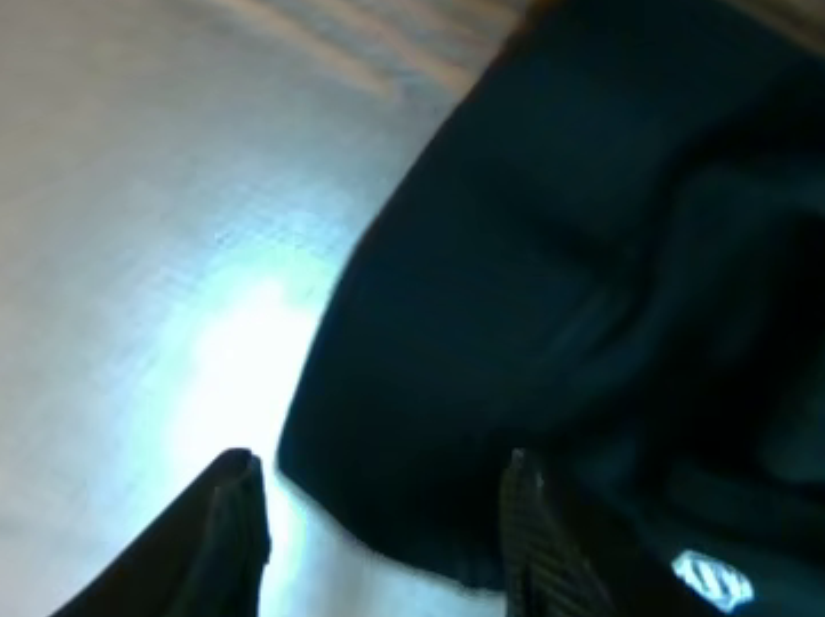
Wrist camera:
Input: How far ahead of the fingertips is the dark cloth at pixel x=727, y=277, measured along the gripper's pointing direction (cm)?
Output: Approximately 10.4 centimetres.
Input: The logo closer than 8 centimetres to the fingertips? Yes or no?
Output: No.
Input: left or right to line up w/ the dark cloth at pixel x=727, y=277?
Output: Right.
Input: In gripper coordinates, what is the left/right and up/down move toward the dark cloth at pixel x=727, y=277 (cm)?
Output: Right by 9.4 centimetres, down by 3.0 centimetres.
